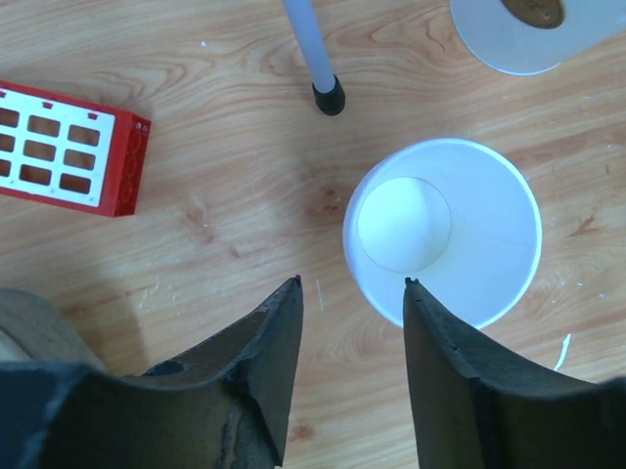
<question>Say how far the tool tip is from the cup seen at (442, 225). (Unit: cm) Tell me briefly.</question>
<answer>Around 14.1 centimeters to the cup seen at (442, 225).</answer>
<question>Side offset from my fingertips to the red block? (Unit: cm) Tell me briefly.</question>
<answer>Something like 17.9 centimeters left.</answer>
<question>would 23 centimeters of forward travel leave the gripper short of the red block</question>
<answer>no</answer>
